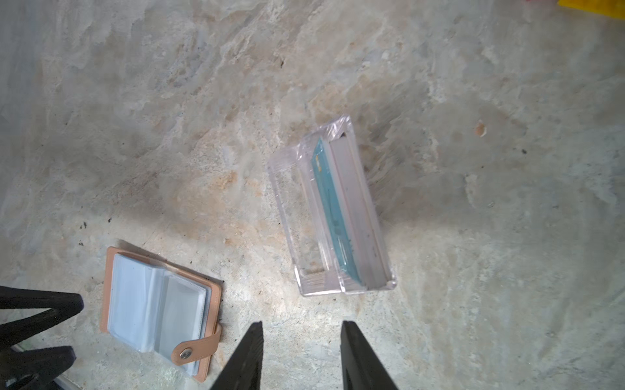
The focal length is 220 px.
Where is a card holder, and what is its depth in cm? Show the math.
Pixel: (159, 302)
Edges: (142, 352), (174, 265)
Size in the image = sqrt((174 - 142)^2 + (352 - 265)^2) = 93 px
Real size ≈ 10.4 cm
Depth = focal length * real size / size in the image = 220 * 10.4 / 93 = 24.6 cm
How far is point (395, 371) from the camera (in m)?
0.190
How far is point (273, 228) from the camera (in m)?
0.219
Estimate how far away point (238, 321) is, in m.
0.235
